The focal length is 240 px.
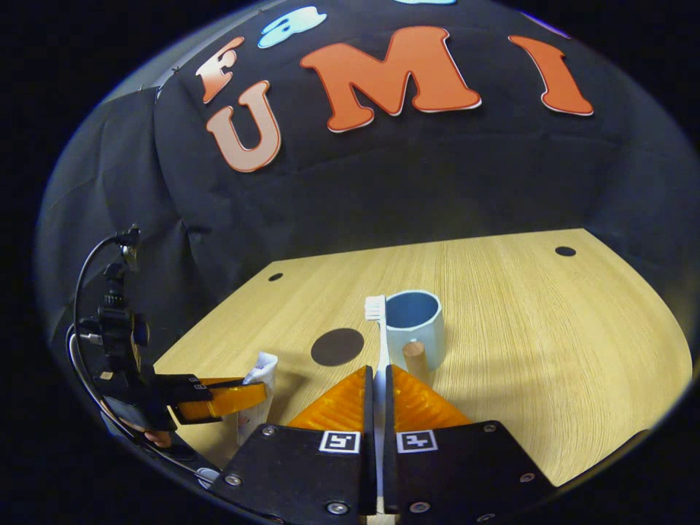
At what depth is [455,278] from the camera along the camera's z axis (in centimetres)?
43.0

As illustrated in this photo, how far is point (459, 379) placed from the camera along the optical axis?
0.723ft

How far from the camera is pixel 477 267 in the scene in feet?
1.423

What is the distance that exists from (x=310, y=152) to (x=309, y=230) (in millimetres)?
258

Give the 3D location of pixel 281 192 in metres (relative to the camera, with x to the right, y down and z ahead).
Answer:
(-0.194, -0.219, 0.599)

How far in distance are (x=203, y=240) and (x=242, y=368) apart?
0.516m

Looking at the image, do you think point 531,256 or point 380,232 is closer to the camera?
point 531,256

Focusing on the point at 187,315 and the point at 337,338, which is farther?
the point at 187,315

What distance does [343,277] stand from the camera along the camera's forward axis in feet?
1.860

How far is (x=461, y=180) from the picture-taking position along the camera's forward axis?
45.6 cm

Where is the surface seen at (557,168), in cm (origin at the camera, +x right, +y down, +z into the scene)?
(47.3, -25.9, 33.5)

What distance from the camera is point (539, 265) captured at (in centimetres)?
36.4

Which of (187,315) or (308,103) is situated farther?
(187,315)

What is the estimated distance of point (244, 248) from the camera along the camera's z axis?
0.695 metres

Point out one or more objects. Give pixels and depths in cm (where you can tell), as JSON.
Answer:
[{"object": "toothpaste", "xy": [252, 418]}, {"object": "toothbrush", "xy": [383, 357]}, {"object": "coaster", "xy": [337, 347], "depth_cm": 34.4}, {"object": "cup", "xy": [415, 337], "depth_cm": 21.3}]

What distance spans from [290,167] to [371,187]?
223mm

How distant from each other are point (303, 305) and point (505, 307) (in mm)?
402

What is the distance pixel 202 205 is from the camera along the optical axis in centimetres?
61.9
